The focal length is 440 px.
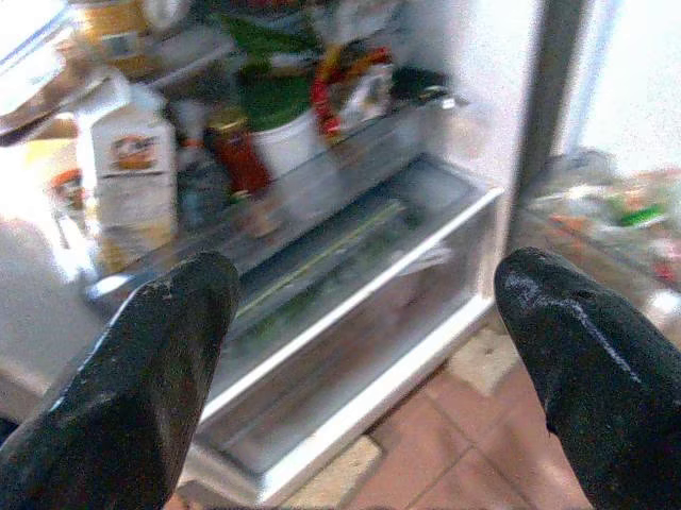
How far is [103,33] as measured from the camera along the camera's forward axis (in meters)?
0.408

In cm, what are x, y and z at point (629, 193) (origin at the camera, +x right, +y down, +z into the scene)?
(26.8, -5.5, 40.7)

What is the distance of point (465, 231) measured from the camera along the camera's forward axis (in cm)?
60.1

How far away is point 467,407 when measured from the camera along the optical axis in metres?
0.803

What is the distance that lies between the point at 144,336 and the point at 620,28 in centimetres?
44.6

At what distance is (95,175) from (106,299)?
13.2cm

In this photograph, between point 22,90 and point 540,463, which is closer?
point 22,90

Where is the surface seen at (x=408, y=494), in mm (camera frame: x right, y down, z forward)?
(109, 407, 731)

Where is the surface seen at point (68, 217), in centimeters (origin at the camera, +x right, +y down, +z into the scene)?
(-29.0, -3.8, 46.2)

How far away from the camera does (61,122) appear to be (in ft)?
1.279

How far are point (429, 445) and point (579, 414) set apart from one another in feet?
2.553

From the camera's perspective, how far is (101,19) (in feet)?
1.324

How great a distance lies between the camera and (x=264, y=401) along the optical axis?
1.739ft

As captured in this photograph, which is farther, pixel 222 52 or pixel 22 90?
pixel 222 52

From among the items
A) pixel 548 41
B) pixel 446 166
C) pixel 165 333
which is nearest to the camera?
pixel 165 333

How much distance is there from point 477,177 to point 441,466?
1.622ft

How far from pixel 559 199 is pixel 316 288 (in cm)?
28.9

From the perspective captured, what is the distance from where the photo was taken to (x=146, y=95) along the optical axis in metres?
0.392

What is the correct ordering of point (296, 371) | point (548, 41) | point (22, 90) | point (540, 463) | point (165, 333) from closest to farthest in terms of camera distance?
point (165, 333) → point (22, 90) → point (548, 41) → point (296, 371) → point (540, 463)

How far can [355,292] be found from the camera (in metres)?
0.533

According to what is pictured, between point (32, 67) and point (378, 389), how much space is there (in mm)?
613

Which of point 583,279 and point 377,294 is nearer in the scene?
point 583,279

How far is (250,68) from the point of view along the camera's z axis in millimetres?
460
